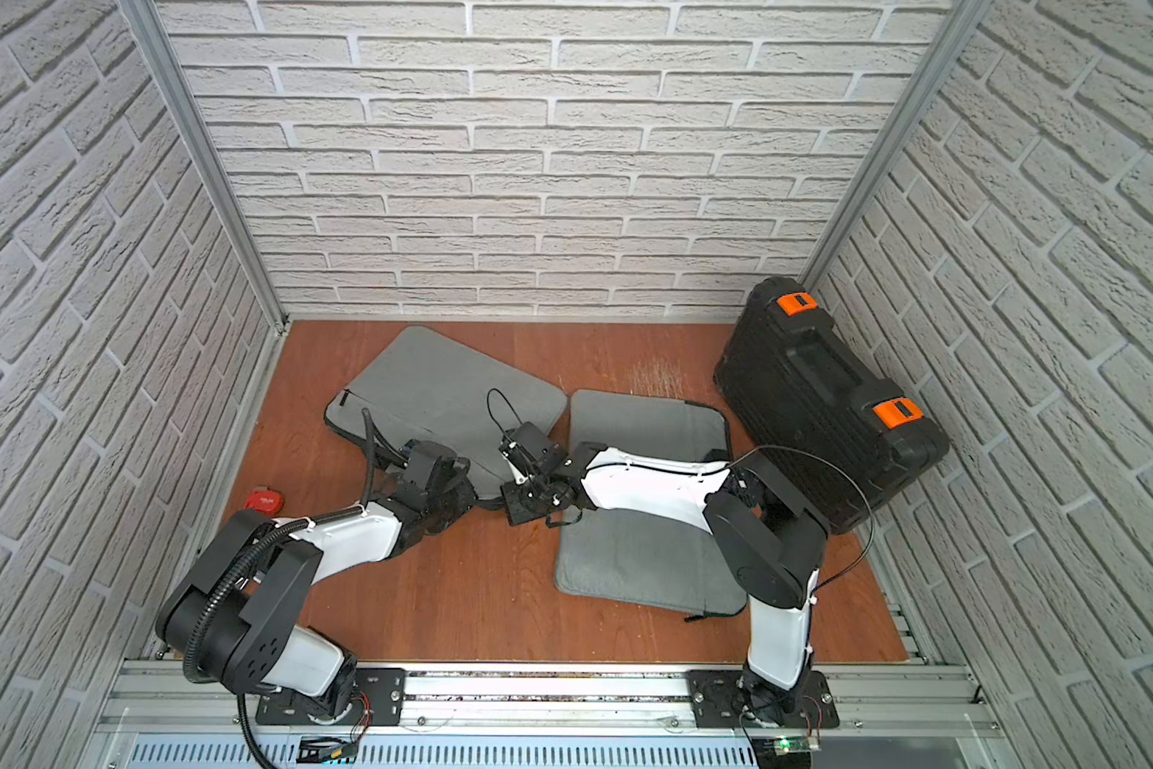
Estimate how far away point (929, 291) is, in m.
0.851
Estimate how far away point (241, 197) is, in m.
1.029
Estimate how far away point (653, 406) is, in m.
1.054
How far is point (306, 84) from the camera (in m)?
0.873
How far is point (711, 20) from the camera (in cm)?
79.6
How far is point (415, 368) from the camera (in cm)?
110.9
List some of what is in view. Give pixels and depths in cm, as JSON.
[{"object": "aluminium base rail", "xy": [446, 699], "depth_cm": 76.5}, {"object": "grey laptop sleeve", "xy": [673, 565], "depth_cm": 84.6}, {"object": "black plastic tool case", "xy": [791, 381], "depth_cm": 87.7}]
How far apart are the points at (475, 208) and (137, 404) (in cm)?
66.7
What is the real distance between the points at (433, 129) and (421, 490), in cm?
62.3
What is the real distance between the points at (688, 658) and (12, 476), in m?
0.900
